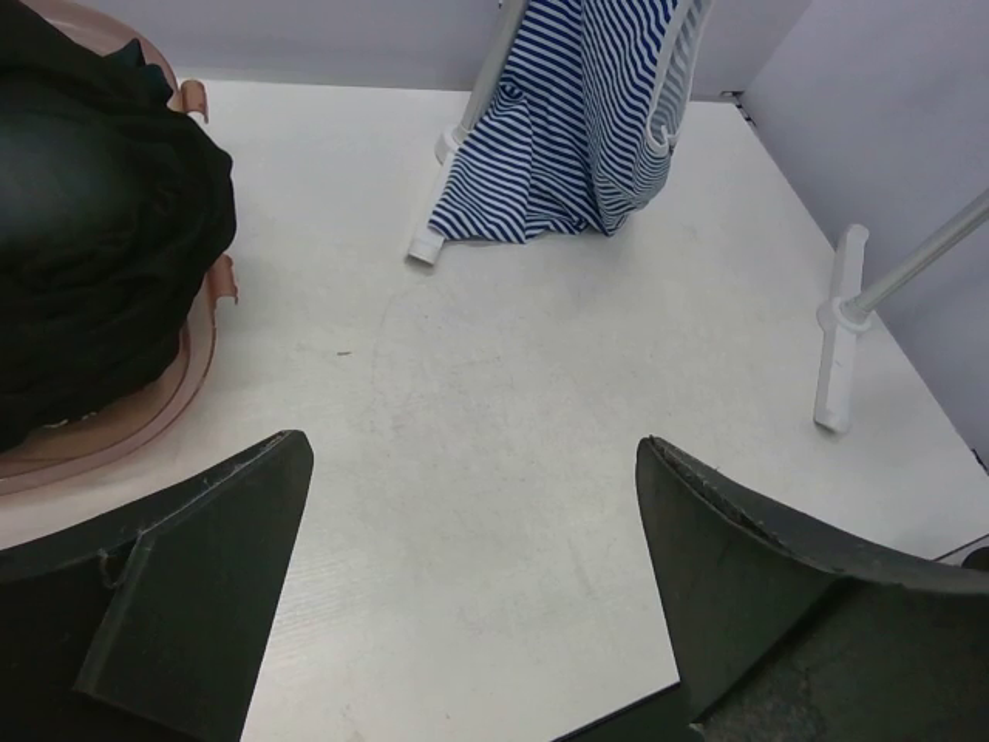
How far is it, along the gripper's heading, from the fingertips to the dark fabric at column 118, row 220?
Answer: approximately 21.1 cm
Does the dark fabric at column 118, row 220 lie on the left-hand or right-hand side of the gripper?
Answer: left
